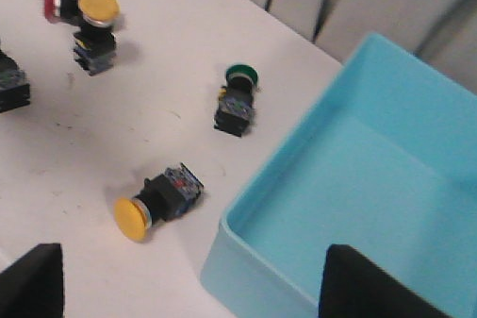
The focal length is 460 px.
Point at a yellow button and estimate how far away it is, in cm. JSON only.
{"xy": [130, 218], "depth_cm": 39.3}
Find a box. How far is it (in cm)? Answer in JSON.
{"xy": [387, 167], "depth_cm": 53.2}
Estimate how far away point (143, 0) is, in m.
0.60
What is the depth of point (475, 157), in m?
0.50
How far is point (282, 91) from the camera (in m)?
0.57
